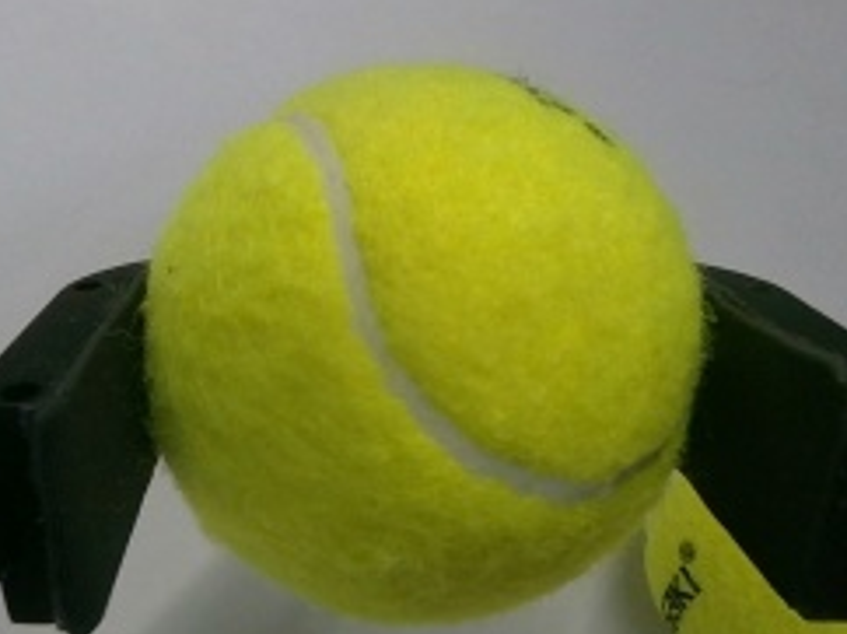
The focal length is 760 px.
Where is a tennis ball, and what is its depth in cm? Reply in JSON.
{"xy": [428, 317], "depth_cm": 7.3}
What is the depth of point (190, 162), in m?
0.21
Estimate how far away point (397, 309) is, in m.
0.07
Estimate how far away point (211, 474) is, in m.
0.09
